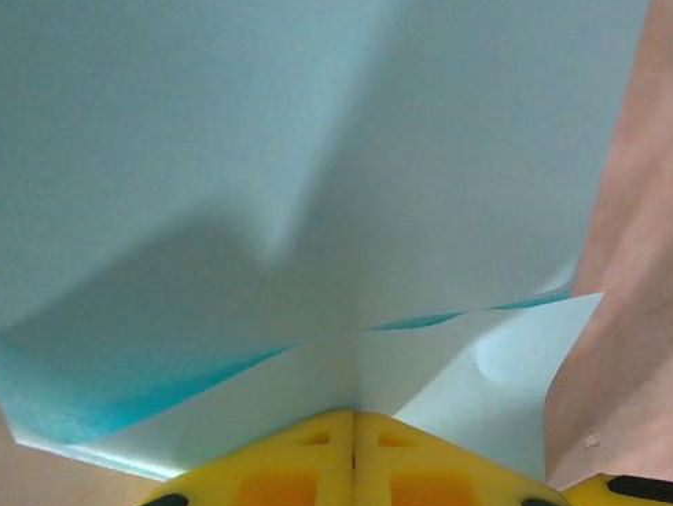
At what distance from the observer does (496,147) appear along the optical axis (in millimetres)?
86

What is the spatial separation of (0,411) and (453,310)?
69mm

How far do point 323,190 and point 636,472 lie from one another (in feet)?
0.645

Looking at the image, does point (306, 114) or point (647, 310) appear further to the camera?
point (647, 310)

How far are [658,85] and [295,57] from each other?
82 mm

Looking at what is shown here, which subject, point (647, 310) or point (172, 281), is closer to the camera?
point (172, 281)

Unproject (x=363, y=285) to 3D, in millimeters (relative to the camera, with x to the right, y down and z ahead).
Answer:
(4, 5, 83)

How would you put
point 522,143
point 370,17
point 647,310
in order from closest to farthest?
point 370,17, point 522,143, point 647,310

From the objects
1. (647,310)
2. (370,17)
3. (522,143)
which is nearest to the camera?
(370,17)

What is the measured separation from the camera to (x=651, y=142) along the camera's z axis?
11.2 cm

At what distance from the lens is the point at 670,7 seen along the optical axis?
9.6 centimetres

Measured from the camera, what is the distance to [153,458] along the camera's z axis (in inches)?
2.91

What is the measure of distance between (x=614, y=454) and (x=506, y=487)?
139 millimetres

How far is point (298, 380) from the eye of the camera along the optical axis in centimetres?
8.3

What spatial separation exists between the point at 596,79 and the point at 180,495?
0.092 metres

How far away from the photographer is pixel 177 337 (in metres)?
0.068

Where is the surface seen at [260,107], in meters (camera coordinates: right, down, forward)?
(-0.009, -0.017, 0.062)

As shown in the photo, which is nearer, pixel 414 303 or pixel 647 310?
pixel 414 303

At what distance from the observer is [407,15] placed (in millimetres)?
67

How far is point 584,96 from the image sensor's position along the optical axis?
0.304 feet

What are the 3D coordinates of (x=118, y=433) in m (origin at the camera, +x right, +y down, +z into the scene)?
(-0.028, 0.023, 0.070)

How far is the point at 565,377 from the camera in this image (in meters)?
0.134
